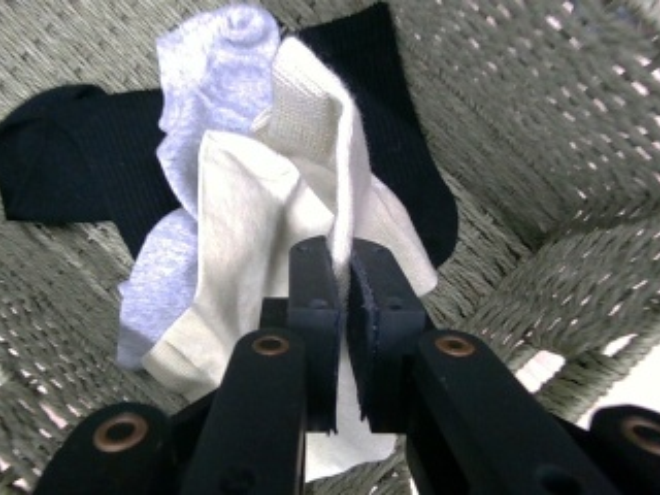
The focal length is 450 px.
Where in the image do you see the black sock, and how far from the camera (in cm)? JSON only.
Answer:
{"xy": [77, 153], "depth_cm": 23.0}

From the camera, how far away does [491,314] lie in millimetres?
238

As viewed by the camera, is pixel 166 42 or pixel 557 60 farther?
pixel 166 42

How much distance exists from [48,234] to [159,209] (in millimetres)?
72

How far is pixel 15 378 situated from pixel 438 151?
0.778 ft

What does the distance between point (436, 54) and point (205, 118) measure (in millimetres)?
125

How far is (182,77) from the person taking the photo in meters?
0.218

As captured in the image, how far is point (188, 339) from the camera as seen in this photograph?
0.737ft

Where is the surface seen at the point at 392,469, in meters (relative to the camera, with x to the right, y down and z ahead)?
(0.027, 0.098, 0.201)

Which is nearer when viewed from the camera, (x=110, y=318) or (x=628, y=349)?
(x=628, y=349)

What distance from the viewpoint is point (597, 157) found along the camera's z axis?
0.694 feet

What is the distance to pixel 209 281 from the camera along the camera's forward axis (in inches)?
7.77

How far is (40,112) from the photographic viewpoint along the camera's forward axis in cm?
22.8

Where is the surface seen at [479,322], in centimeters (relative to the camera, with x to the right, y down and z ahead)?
(7.8, 4.0, 24.2)

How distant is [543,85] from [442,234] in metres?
0.087

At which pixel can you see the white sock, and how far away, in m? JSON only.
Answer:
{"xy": [271, 236], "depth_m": 0.214}

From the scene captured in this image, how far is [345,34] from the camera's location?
0.779ft

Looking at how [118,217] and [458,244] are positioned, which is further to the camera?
[458,244]

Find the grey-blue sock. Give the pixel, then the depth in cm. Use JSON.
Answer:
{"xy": [211, 73], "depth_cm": 22.3}

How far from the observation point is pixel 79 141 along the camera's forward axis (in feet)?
0.740
